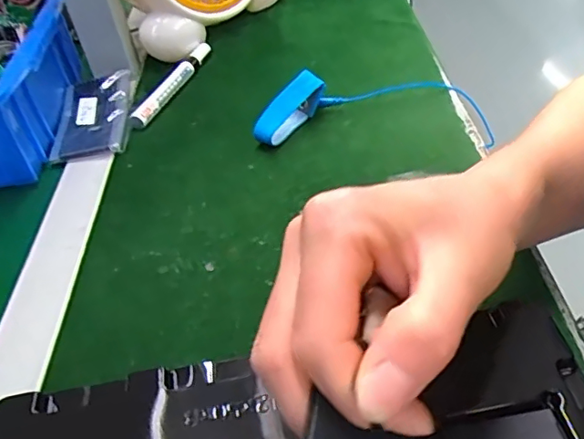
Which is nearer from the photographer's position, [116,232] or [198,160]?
[116,232]

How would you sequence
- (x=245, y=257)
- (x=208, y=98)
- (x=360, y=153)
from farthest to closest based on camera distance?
(x=208, y=98), (x=360, y=153), (x=245, y=257)

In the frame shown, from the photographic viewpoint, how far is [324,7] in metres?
0.65

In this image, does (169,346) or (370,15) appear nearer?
(169,346)

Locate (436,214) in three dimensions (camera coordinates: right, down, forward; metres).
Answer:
(0.048, -0.002, 0.182)

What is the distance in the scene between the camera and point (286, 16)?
2.116ft

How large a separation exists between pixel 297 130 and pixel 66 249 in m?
0.20

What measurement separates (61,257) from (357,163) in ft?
0.74

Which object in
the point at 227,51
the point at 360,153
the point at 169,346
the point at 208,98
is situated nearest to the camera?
the point at 169,346

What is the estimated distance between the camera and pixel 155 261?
0.37 metres

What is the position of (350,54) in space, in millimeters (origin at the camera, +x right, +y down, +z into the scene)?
(59, -166, 549)

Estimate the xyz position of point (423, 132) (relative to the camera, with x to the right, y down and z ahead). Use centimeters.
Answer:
(10.8, -7.1, 44.8)

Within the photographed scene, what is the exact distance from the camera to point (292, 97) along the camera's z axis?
441mm

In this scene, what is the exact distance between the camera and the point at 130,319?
339 millimetres

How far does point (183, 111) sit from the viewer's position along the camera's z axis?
1.633 ft

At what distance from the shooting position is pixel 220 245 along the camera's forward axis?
37.6 centimetres

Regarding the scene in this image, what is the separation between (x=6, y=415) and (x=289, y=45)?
44.8 centimetres

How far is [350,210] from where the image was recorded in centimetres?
17.8

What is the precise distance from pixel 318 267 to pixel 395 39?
446 millimetres

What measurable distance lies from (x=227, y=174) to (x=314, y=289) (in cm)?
27.4

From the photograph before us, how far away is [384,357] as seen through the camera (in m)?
0.15

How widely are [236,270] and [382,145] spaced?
0.17 m

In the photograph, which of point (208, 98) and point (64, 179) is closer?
point (64, 179)
